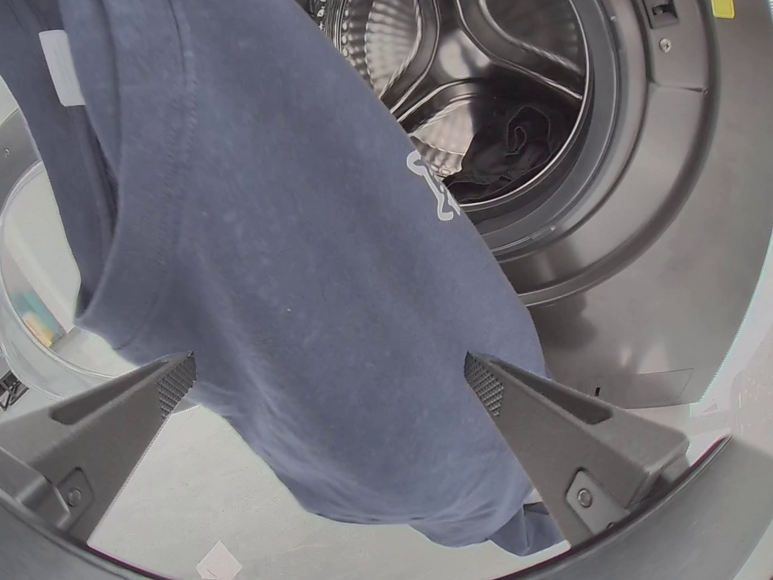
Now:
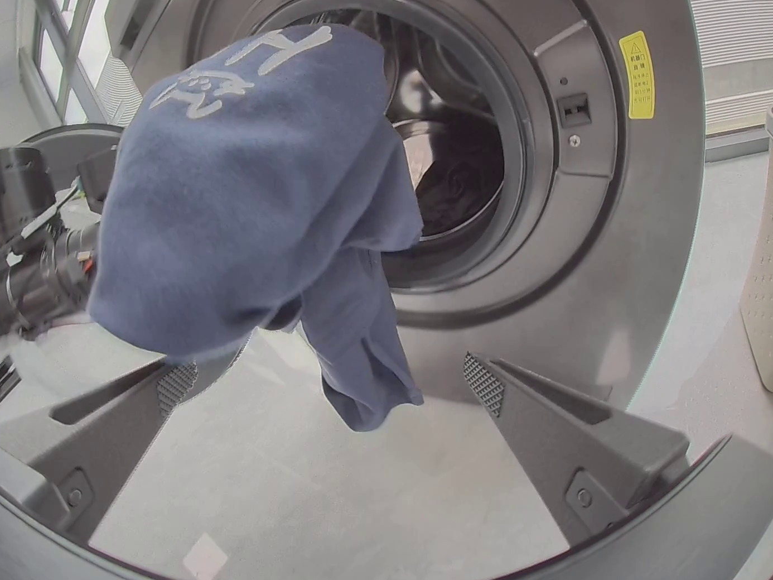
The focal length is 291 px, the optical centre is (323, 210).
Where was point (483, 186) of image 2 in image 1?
[550, 136]
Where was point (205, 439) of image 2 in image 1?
[221, 446]
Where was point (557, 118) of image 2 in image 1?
[645, 18]
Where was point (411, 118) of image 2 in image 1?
[452, 81]
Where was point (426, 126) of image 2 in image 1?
[469, 90]
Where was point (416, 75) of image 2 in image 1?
[457, 36]
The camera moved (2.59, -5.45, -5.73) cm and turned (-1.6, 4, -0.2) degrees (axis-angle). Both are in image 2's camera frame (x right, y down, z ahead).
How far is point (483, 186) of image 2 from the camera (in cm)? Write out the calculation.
In image 1: (550, 136)
Lens distortion: too large to triangulate
Depth ≈ 32.8 cm
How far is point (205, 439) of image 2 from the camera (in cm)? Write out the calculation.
In image 1: (221, 446)
Lens distortion: too large to triangulate
Depth ≈ 56.5 cm
